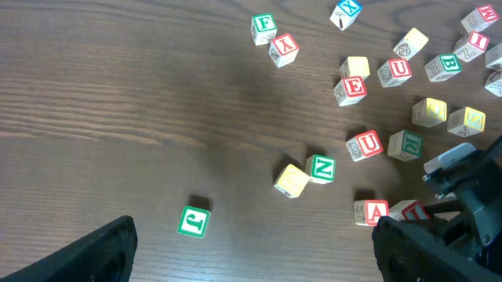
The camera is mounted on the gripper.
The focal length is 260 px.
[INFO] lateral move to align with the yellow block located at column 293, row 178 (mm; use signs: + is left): -49
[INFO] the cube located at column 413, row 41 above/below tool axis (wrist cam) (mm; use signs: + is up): +40
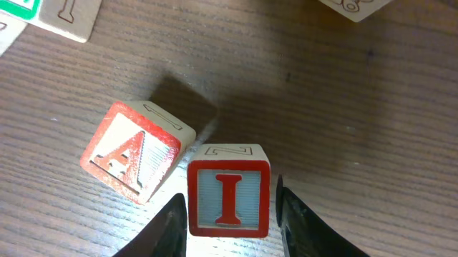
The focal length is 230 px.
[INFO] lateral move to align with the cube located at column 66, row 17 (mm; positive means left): +65
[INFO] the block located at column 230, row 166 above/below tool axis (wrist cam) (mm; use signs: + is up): +23
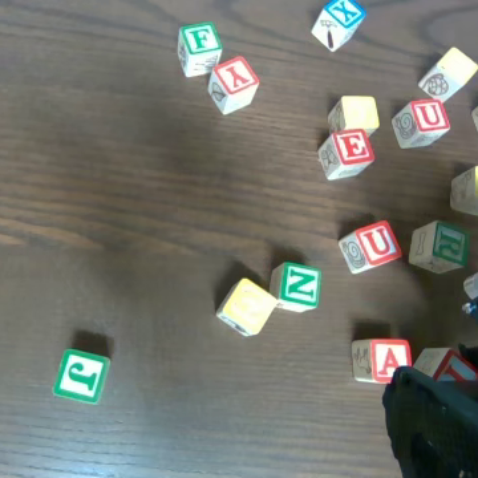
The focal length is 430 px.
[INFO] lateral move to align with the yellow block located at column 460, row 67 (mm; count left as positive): -250
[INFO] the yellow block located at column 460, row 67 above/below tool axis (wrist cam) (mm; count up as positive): +43
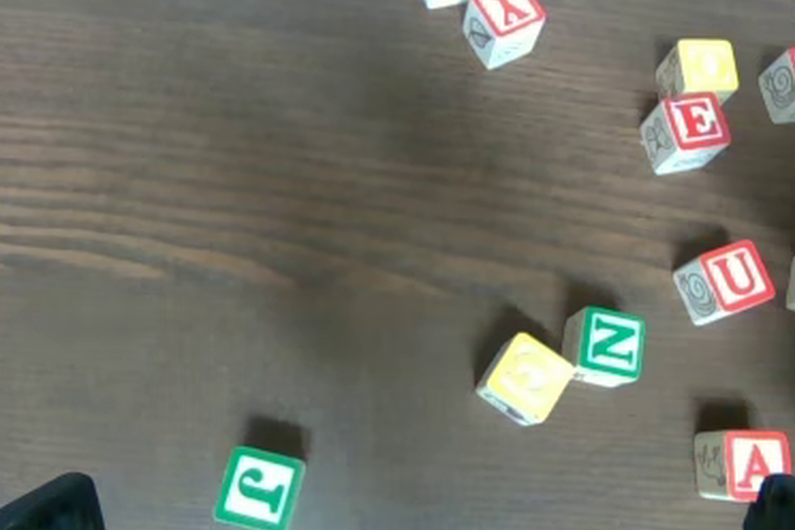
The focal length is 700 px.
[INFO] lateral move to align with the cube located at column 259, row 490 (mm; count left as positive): +66
